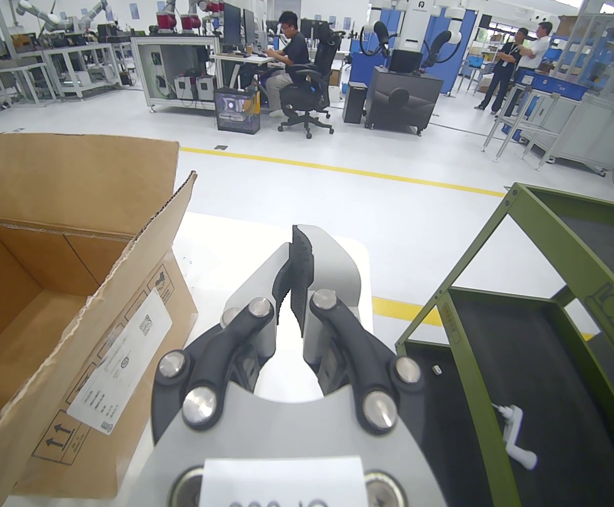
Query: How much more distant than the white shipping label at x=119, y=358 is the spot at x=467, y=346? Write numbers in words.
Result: thirty-three centimetres
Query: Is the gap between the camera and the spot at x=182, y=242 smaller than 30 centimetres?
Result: nope
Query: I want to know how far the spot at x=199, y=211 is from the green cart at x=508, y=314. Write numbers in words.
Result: one hundred sixty-five centimetres
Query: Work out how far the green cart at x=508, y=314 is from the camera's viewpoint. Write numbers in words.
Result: sixty-six centimetres
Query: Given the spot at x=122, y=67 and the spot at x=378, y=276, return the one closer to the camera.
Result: the spot at x=378, y=276
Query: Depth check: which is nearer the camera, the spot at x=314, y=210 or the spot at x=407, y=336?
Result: the spot at x=407, y=336
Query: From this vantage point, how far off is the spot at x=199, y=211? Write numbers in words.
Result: one hundred fifty-eight centimetres
